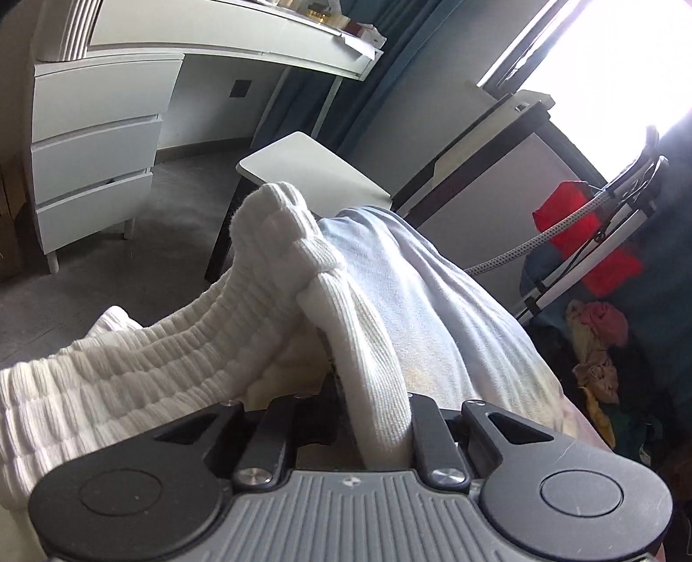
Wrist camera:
**Give me the depth of the point at [322, 203]. Report lengths in inches.**
33 inches.

**Give me the depth of the point at [338, 91]. Report lengths in inches.**
54 inches.

**Give me the depth of the point at [527, 61]. Report lengths in inches.**
44 inches.

